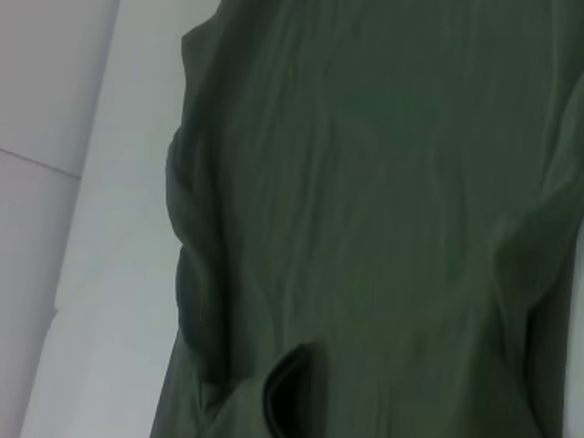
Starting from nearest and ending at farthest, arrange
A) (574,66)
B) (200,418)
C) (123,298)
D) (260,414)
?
(574,66) → (260,414) → (200,418) → (123,298)

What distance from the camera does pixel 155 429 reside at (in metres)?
0.579

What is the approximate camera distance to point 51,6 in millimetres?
1206

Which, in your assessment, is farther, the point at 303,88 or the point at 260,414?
the point at 303,88

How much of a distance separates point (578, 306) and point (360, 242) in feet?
0.512

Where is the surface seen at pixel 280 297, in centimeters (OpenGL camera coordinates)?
(-0.6, -4.2, -49.6)

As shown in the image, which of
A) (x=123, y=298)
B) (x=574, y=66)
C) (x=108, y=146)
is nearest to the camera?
(x=574, y=66)

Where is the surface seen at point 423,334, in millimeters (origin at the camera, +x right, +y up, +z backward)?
(52, -45, -362)

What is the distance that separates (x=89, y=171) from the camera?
1.097 meters

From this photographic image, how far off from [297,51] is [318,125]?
8.3 centimetres

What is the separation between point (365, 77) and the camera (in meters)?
0.488

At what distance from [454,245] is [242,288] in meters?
0.213

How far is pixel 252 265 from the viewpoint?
547 mm

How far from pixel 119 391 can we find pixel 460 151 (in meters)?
0.416

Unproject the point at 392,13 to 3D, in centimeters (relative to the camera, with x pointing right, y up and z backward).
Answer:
(5.2, 10.6, -48.2)

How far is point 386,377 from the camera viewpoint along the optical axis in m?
0.377

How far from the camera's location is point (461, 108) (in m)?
0.392

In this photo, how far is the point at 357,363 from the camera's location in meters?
0.401

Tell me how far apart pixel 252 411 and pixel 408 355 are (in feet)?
0.353

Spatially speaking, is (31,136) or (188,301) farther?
(31,136)

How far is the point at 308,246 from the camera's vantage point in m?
0.485

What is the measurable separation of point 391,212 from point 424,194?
1.01 inches

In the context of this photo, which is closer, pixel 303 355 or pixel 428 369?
pixel 428 369
